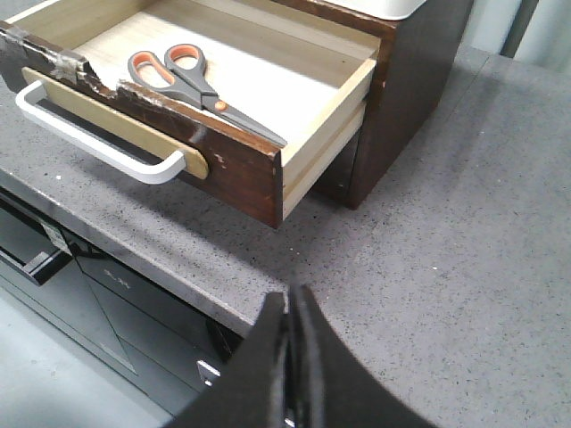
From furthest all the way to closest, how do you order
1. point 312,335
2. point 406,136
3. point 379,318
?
point 406,136
point 379,318
point 312,335

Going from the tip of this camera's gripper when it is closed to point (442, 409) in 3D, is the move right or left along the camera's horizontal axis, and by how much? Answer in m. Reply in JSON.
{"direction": "right", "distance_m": 0.121}

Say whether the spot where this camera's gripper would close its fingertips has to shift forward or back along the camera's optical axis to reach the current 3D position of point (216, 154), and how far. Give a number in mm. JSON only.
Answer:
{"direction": "forward", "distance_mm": 187}

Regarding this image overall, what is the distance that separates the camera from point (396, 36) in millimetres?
335

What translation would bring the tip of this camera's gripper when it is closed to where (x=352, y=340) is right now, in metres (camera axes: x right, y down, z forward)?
(0.058, 0.087, 0.266)

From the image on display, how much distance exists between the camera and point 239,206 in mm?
333

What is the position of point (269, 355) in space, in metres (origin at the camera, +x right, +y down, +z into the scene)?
(-0.002, 0.028, 0.081)

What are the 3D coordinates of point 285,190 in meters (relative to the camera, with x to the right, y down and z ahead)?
(0.002, -0.009, 0.306)

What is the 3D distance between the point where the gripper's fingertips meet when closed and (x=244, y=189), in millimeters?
204

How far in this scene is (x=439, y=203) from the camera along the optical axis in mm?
496

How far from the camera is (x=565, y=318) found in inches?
15.87

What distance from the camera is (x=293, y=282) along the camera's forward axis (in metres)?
0.412

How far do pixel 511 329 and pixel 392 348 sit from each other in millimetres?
112

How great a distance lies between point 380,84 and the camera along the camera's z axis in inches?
14.39

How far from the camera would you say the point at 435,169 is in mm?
535

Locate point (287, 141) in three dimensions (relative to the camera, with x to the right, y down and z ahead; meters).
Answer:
(0.004, -0.054, 0.379)

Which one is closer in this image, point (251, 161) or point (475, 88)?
point (251, 161)

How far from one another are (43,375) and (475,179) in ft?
4.162

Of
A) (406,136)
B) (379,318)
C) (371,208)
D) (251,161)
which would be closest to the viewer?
(251,161)

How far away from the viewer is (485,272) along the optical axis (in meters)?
0.435

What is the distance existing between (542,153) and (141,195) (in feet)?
1.628

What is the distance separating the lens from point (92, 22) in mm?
470

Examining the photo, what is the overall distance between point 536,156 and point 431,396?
0.359m

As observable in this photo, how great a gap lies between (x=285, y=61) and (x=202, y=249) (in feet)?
0.693

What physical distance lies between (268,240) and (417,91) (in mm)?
225

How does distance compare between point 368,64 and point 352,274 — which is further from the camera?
point 352,274

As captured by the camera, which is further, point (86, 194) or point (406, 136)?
point (406, 136)
